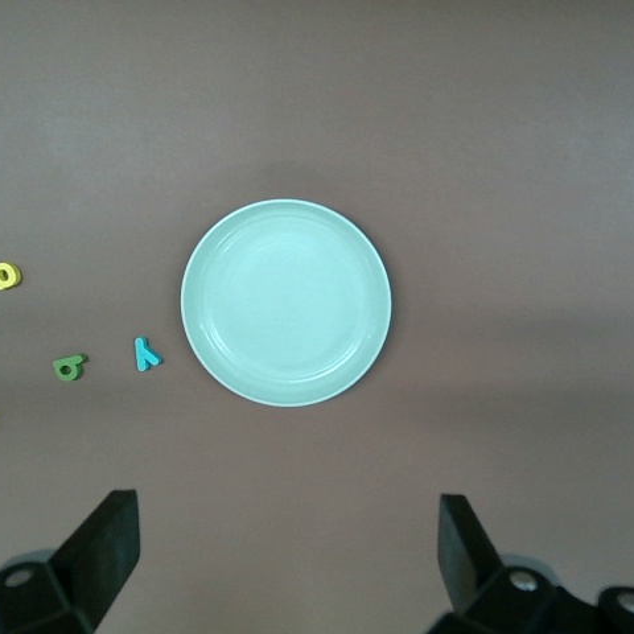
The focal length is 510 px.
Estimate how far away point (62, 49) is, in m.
0.464
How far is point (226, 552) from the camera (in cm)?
57.0
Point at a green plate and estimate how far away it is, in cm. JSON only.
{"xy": [287, 293], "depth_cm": 50.0}
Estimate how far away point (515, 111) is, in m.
0.463
